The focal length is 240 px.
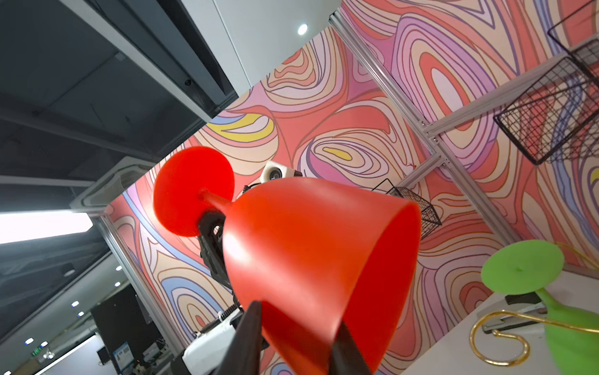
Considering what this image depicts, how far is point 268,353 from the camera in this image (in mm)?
780

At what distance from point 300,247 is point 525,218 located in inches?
35.01

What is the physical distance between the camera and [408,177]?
80.7cm

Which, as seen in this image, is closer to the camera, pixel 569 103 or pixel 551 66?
pixel 551 66

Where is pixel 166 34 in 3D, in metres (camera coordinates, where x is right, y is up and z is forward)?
(-1.364, 1.467, 2.315)

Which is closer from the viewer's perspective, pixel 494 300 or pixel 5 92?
pixel 494 300

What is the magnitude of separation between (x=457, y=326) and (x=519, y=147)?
1.891 feet

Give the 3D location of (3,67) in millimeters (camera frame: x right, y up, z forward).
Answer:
(-2427, 925, 1788)

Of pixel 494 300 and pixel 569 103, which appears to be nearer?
pixel 569 103

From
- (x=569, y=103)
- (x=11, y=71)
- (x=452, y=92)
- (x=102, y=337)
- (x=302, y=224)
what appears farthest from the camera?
(x=11, y=71)

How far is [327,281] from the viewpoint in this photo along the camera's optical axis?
2.95 inches

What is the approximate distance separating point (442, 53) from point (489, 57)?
0.362ft

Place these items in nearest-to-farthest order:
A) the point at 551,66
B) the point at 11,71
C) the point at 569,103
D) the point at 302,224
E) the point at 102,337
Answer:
the point at 302,224 < the point at 551,66 < the point at 569,103 < the point at 102,337 < the point at 11,71

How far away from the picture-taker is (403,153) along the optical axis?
818 mm

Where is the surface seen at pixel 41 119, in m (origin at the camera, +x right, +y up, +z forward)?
(-2.558, 0.633, 2.205)

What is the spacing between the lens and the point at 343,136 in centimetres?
81.7

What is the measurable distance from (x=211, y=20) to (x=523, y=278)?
2.380 m

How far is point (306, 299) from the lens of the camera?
0.253 ft

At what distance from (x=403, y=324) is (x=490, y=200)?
0.452 meters

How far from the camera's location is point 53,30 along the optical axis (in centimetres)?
179.8

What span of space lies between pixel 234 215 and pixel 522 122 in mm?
695

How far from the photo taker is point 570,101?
1.491ft

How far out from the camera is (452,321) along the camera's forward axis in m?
0.795
